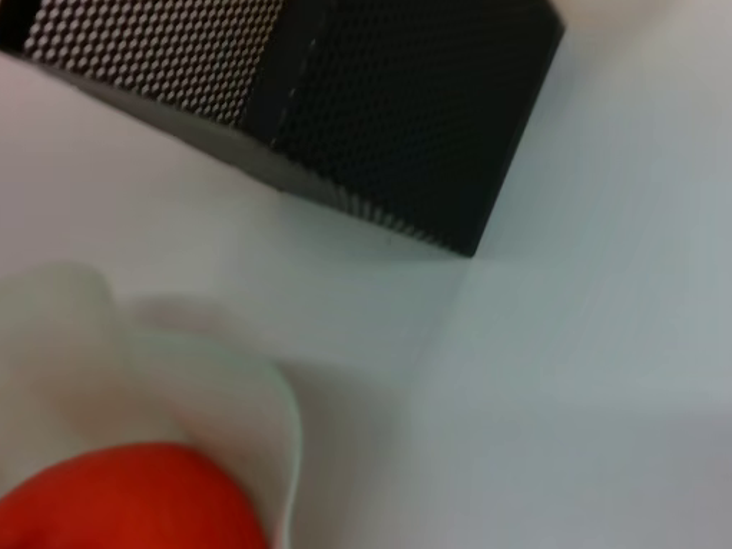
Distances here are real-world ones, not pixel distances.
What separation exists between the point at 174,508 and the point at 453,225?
0.323 ft

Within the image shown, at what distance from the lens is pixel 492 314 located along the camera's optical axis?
0.766 feet

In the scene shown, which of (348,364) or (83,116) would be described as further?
(83,116)

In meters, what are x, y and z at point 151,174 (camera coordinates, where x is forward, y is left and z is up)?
(0.299, 0.073, 0.034)

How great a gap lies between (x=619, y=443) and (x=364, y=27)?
0.118m

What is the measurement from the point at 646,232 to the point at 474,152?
4.8 centimetres

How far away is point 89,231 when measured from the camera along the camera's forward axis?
0.307m

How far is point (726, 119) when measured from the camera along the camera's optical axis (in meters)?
0.216

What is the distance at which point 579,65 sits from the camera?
23.6cm

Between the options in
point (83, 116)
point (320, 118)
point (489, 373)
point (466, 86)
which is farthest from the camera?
point (83, 116)

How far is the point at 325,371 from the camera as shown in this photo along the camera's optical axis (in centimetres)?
25.3

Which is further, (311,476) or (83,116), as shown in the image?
(83,116)

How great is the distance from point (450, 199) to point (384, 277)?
0.043 m

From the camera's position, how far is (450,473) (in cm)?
23.0

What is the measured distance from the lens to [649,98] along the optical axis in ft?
0.741

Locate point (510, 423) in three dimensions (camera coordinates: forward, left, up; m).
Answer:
(0.225, -0.037, -0.038)

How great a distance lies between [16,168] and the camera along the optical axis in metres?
0.331

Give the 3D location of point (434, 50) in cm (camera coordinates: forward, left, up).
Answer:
(18.5, -1.5, 4.8)

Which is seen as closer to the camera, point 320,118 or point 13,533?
point 320,118

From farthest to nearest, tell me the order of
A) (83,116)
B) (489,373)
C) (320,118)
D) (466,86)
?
1. (83,116)
2. (489,373)
3. (466,86)
4. (320,118)

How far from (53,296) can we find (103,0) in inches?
3.30

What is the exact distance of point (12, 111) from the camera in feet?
1.112

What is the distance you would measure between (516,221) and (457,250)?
0.019m
